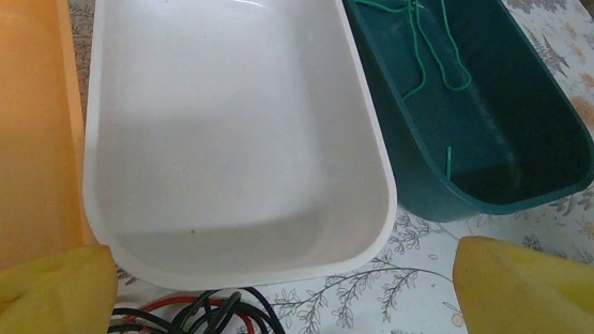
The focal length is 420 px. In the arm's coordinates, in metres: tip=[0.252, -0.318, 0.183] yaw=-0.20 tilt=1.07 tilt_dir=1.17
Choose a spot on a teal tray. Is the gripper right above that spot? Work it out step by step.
Teal tray: pixel (487, 163)
Where the gripper would land: (185, 328)
Error right in the image ≈ 0.241 m
Error up in the image ≈ 0.133 m
Image right, in the arm's axes = (cos(yaw), sin(yaw)) = (cos(-0.20), sin(-0.20)) = (0.980, -0.199)
Image up, in the arm's axes = (-sin(yaw), cos(yaw)) = (0.199, 0.980)
Move = error right * image right + error up * image up = 0.241 * (0.980, -0.199) + 0.133 * (0.199, 0.980) = (0.263, 0.082) m
New position = tip + move = (0.252, -0.318) + (0.263, 0.082) = (0.515, -0.236) m
Distance to move = sqrt(0.263^2 + 0.082^2) = 0.275 m
Lined up (within 0.02 m)? 0.275 >= 0.02, so no
